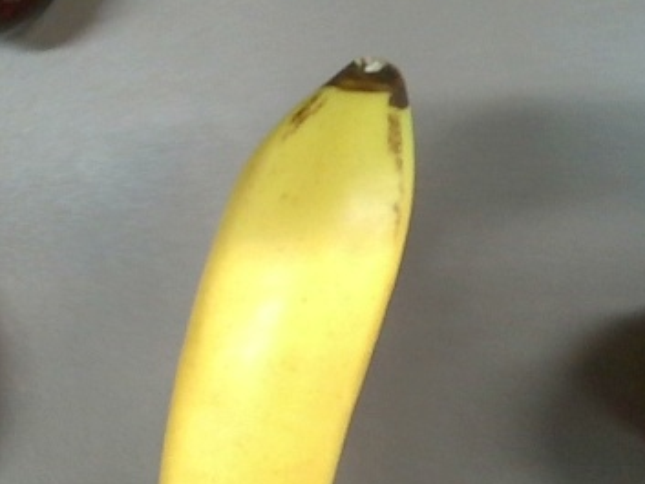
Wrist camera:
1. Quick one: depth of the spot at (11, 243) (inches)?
9.2 inches
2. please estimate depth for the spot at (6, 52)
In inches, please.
8.9 inches
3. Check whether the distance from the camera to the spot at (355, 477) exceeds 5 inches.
yes
